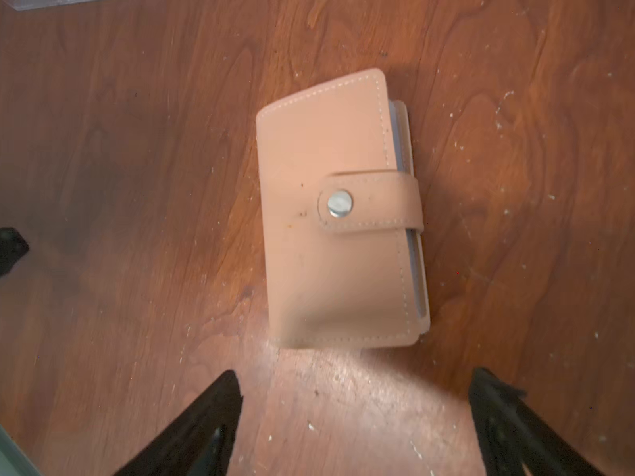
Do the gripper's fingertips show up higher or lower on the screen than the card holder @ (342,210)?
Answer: Lower.
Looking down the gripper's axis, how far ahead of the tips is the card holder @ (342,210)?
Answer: Approx. 3.4 centimetres.
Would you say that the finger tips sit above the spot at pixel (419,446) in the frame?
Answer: Yes.
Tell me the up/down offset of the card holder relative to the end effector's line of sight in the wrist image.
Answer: Up: 4.9 centimetres.
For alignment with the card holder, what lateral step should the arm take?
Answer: Left: 0.7 centimetres.
